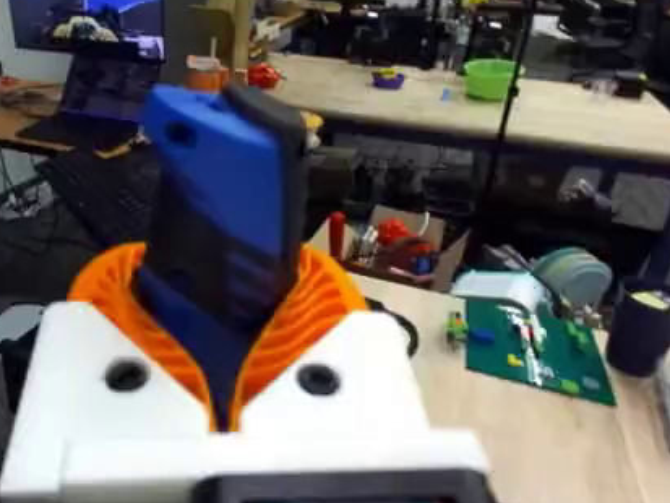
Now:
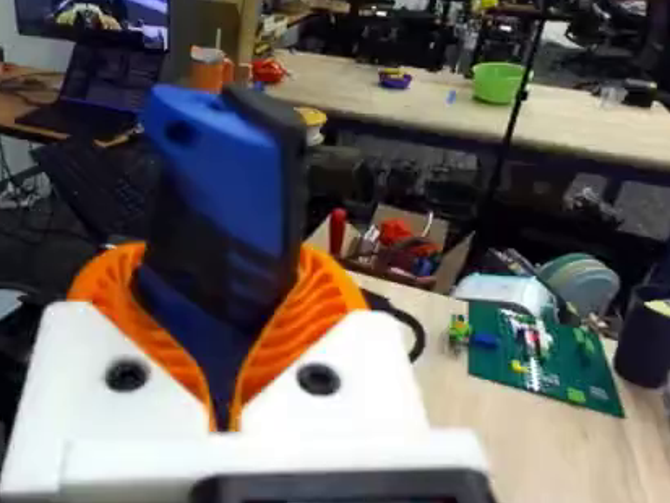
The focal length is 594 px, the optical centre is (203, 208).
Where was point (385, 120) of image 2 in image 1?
[379, 120]
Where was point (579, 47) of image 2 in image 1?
[571, 39]
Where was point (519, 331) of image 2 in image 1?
[515, 326]
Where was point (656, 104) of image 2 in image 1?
[646, 95]
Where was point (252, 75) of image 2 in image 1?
[247, 80]
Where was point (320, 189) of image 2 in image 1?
[319, 190]
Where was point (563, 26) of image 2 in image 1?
[554, 19]
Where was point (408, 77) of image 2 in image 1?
[401, 76]
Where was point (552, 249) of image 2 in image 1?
[547, 242]
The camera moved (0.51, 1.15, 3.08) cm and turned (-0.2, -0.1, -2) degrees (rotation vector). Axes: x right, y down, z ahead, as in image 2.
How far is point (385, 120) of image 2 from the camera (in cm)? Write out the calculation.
In image 1: (379, 120)
Lens distortion: small
With the camera's turn undone = (379, 120) rotated by (0.2, 0.1, 2) degrees = (383, 124)
Parallax in y = 124 - 120 = 4 px, too small to triangulate
Estimated depth ~ 205.3 cm
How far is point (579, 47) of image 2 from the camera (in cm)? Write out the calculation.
In image 1: (571, 39)
Lens distortion: small
With the camera's turn undone = (571, 39) rotated by (0.2, 0.1, 2) degrees = (579, 50)
Parallax in y = 50 - 47 = 3 px, too small to triangulate
Estimated depth ~ 554.2 cm
